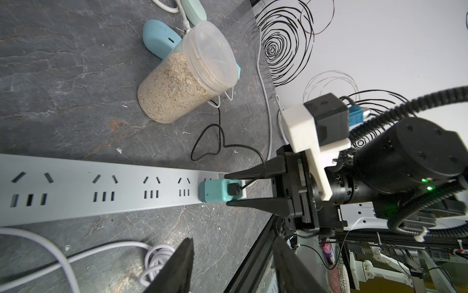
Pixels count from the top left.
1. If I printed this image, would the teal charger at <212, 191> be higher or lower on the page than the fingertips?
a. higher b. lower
a
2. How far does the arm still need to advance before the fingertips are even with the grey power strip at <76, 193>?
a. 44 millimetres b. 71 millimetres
a
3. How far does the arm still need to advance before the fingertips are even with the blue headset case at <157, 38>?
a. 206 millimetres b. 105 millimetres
a
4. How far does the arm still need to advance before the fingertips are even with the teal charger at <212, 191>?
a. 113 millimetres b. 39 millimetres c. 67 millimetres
a
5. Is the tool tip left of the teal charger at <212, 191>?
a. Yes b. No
b
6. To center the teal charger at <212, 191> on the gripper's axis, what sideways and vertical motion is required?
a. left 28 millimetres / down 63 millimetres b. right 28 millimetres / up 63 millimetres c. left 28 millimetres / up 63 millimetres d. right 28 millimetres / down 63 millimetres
a
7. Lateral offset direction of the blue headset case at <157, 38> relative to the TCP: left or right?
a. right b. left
b
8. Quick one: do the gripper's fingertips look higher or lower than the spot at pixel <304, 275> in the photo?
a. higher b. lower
a
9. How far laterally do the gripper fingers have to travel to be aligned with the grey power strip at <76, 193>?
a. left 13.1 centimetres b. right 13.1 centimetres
a
